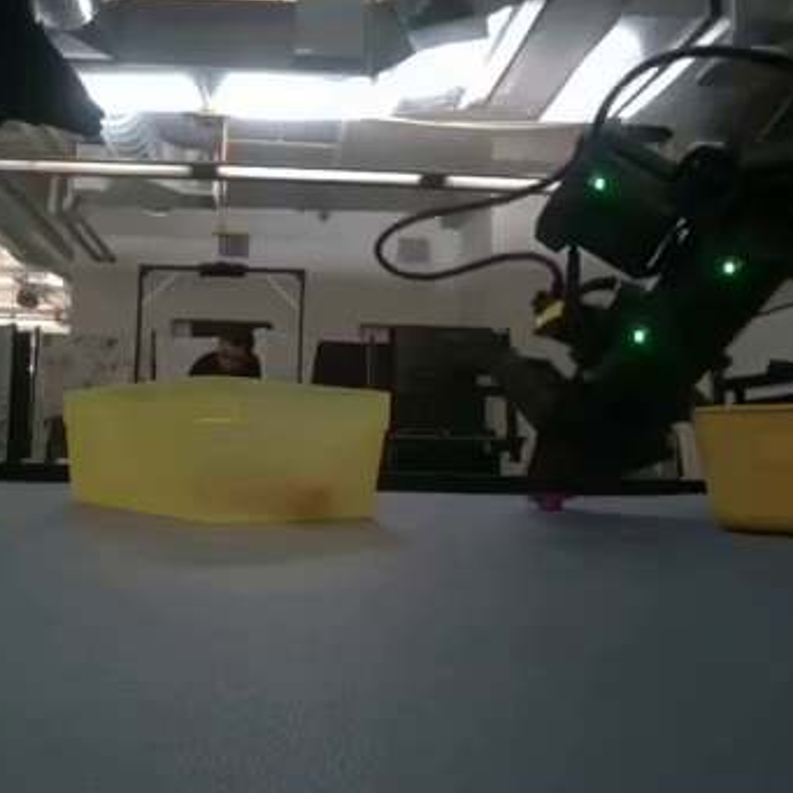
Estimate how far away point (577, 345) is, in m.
0.482
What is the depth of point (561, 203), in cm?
44.3
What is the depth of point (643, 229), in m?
0.425
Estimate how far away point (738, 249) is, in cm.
40.6
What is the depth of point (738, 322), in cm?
42.2
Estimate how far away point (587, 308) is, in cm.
48.4
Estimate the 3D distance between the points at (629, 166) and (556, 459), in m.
0.183
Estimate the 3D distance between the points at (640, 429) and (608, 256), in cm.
12.6
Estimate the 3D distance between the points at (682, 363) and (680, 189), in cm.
9.8
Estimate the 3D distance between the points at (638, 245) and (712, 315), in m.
0.055
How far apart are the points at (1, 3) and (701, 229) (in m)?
0.387
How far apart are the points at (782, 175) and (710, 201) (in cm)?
4.2
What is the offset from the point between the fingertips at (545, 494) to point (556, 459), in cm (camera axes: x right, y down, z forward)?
-0.7, -2.9, -4.2
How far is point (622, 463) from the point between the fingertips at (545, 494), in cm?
5.5
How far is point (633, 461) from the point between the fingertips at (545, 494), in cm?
6.3
